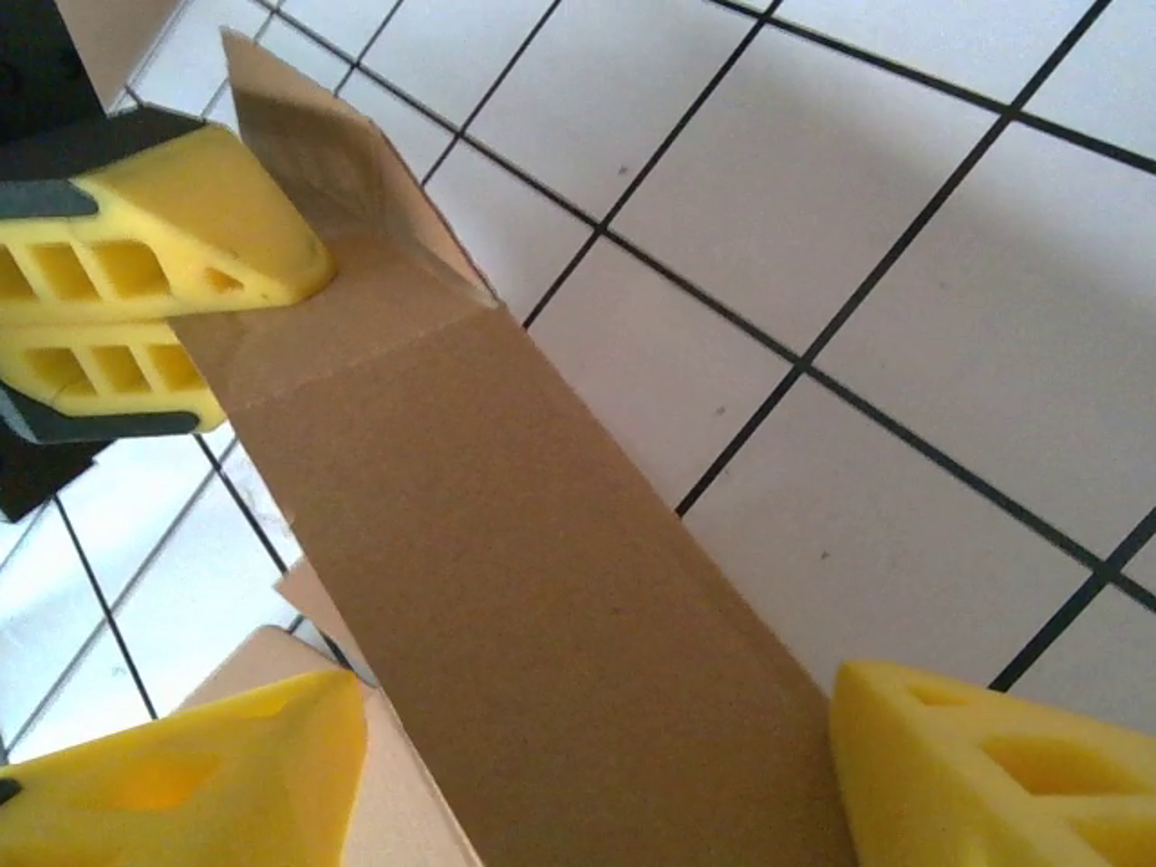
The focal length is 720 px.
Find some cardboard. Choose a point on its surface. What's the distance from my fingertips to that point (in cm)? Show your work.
Where the fingertips would meet: at (593, 704), depth ~ 9.3 cm
Cardboard: at (604, 712), depth ~ 8.6 cm
Ahead = object depth - fingertip depth = 8.6 - 9.3 = -0.7 cm
Right of the fingertips ~ 0.1 cm
Down from the fingertips ~ -0.2 cm
Distance = sqrt(ahead**2 + right**2 + down**2) = sqrt((-0.7)**2 + 0.1**2 + (-0.2)**2) = 0.7 cm
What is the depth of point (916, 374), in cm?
21.6
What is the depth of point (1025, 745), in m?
0.069
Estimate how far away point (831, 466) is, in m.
0.221
